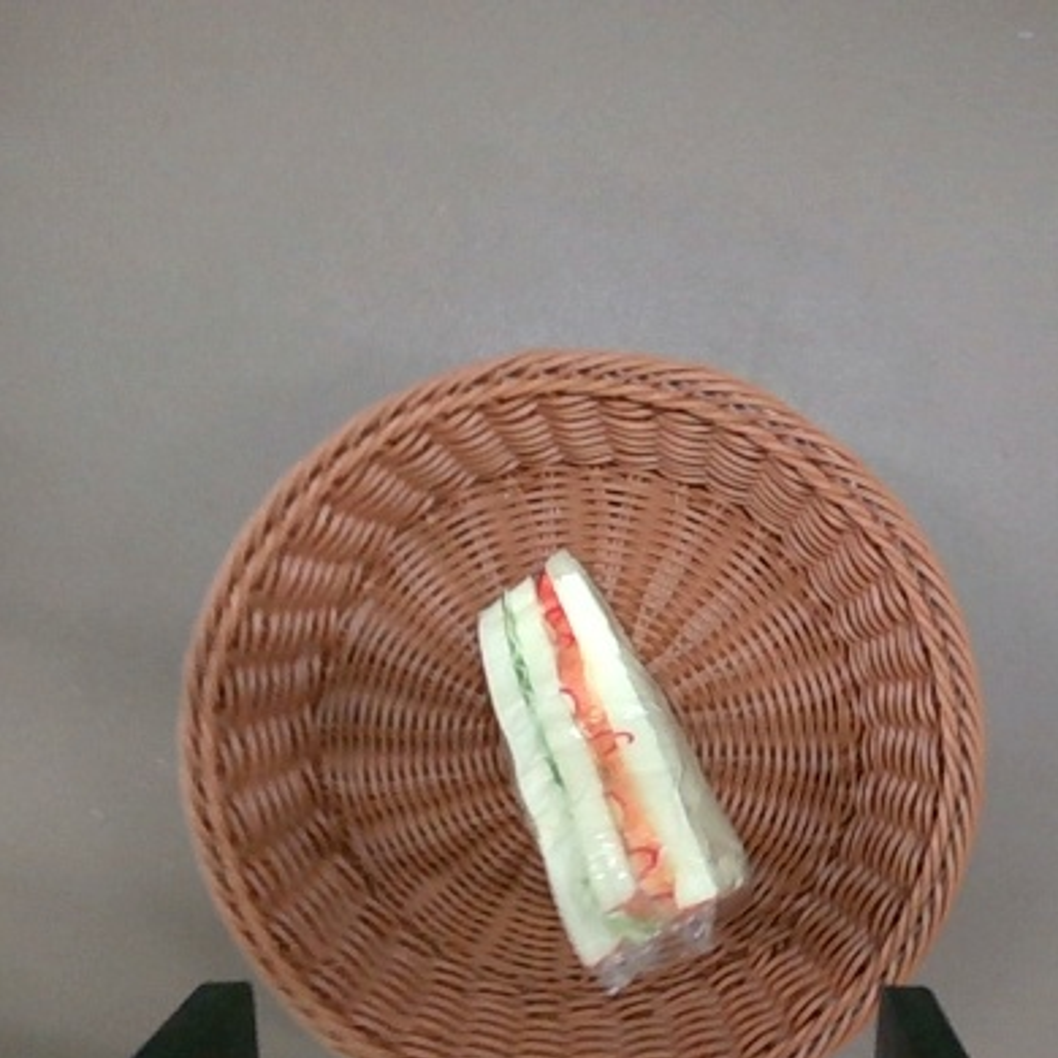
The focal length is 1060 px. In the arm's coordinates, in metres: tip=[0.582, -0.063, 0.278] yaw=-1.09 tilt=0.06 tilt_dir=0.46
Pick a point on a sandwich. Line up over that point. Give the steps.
Sandwich: pixel (609, 774)
Spot straight below the gripper: (611, 773)
Gap right in the image ≈ 0.000 m
Gap up in the image ≈ -0.001 m
Image right, in the arm's axes = (cos(yaw), sin(yaw)) = (cos(-1.09), sin(-1.09)) = (0.462, -0.887)
Image up, in the arm's axes = (-sin(yaw), cos(yaw)) = (0.887, 0.462)
Move = gap right × image right + gap up × image up = 0.000 × (0.462, -0.887) + (-0.001) × (0.887, 0.462) = (-0.001, 0.000) m
Goal = tip + move = (0.582, -0.063) + (-0.001, 0.000) = (0.581, -0.063) m
Distance to move = √((-0.001)² + 0.000²) = 0.001 m
Lined up to begin with (within 0.02 m)? 0.001 < 0.02, so yes
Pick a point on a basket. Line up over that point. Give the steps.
Basket: pixel (378, 899)
Spot straight below the gripper: (611, 773)
Gap right in the image ≈ -0.100 m
Gap up in the image ≈ -0.071 m
Image right, in the arm's axes = (cos(yaw), sin(yaw)) = (cos(-1.09), sin(-1.09)) = (0.462, -0.887)
Image up, in the arm's axes = (-sin(yaw), cos(yaw)) = (0.887, 0.462)
Move = gap right × image right + gap up × image up = -0.100 × (0.462, -0.887) + (-0.071) × (0.887, 0.462) = (-0.109, 0.056) m
Goal = tip + move = (0.582, -0.063) + (-0.109, 0.056) = (0.473, -0.007) m
Distance to move = √((-0.109)² + 0.056²) = 0.123 m
Lined up to begin with (within 0.02 m)? 0.123 ≥ 0.02, so no
